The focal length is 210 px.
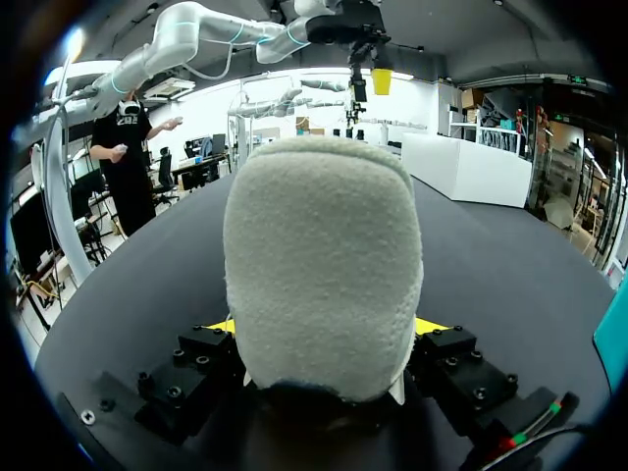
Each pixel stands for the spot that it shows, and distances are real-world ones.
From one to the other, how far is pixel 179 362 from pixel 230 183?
594mm

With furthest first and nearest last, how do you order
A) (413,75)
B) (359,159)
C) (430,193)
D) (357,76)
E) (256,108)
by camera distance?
(413,75) > (256,108) > (430,193) > (357,76) > (359,159)

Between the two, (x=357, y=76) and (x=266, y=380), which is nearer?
(x=266, y=380)

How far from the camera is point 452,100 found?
3441mm

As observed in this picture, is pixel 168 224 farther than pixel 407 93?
No

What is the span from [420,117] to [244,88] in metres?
3.90

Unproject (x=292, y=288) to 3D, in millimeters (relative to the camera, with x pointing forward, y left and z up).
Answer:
(54, 10, -13)

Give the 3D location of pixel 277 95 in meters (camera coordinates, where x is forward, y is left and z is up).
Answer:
(1.491, 0.468, 1.328)

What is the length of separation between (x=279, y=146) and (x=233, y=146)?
2.33 meters

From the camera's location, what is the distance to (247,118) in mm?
1713

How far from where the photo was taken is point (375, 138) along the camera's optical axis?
3665 millimetres

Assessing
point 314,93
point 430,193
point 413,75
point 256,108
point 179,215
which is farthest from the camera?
point 413,75

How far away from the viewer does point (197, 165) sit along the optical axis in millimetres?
1512

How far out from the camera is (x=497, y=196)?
38.5cm

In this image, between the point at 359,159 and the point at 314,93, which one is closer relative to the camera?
the point at 359,159

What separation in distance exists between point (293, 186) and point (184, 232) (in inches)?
12.54

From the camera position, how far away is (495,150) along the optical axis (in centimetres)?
32.3

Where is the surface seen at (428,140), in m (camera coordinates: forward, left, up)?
(0.465, -0.271, 0.274)

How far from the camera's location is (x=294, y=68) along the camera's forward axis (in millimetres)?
3256

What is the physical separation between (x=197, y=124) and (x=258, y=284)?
5.76 meters

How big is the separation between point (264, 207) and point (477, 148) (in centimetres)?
48.1

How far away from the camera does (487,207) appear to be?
1.239 feet

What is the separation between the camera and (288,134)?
394.6 cm
